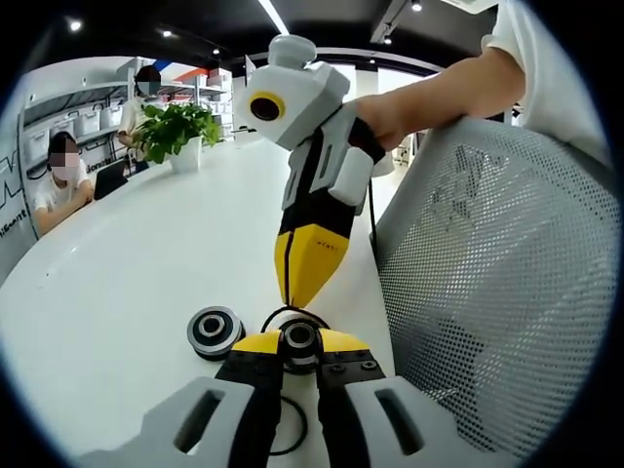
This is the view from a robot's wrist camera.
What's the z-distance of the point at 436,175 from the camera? 0.181 m
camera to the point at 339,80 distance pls 0.119 m
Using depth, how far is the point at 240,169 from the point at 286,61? 0.555 m
